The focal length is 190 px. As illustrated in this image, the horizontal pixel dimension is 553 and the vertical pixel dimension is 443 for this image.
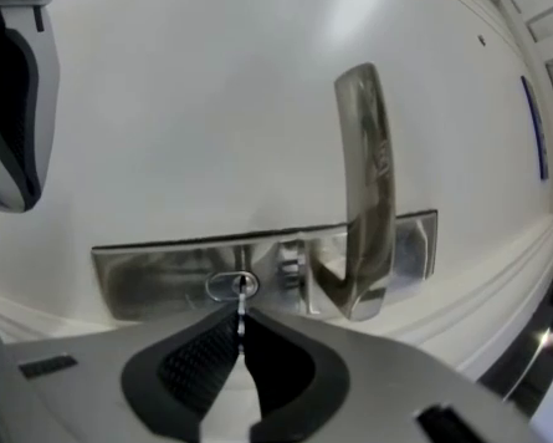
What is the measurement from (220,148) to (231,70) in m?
0.069

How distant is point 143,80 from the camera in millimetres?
110

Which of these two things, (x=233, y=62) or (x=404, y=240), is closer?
(x=233, y=62)

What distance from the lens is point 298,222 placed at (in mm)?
150

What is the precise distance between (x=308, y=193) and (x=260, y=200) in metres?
0.039

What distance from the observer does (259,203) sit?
0.469 ft

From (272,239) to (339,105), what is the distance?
0.324 feet

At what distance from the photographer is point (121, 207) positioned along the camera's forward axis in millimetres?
123

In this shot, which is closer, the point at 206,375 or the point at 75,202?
the point at 206,375

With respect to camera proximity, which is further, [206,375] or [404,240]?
[404,240]

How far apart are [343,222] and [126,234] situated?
18.5 centimetres

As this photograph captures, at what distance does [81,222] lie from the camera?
0.116m

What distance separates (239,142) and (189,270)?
0.106 metres

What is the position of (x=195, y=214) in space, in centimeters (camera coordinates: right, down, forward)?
(-6.2, -0.5, 13.6)

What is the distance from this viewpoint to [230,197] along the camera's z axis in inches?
5.45

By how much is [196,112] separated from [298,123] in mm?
82

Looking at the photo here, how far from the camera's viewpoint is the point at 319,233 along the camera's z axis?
0.485 ft

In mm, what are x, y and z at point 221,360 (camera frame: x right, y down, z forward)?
(-26, 72, 82)

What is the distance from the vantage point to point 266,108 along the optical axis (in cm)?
13.3

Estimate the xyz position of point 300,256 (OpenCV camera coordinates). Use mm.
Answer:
(18, 26, 141)

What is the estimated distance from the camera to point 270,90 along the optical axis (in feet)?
0.430
